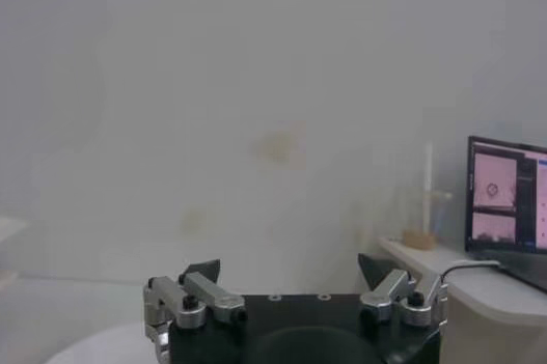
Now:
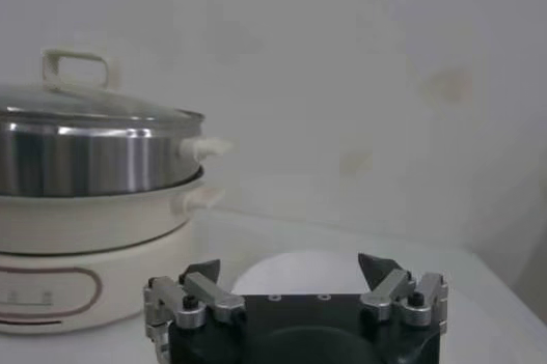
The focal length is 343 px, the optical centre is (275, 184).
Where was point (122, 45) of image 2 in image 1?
out of view
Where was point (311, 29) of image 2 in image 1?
[145, 92]
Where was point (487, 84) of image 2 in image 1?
[305, 149]
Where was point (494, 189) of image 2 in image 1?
[318, 239]
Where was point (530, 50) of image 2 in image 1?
[335, 123]
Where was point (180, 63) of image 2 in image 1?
out of view
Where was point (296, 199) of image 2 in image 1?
[134, 260]
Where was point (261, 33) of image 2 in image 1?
[91, 91]
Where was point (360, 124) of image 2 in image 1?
[197, 184]
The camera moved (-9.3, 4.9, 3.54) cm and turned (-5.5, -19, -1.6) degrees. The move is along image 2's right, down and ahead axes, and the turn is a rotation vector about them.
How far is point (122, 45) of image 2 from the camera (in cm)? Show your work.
Same point in image 1: out of view, so can't triangulate
Depth by eye ≈ 73.5 cm
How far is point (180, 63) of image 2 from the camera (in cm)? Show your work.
Same point in image 1: out of view, so can't triangulate
Depth by eye ≈ 72.7 cm
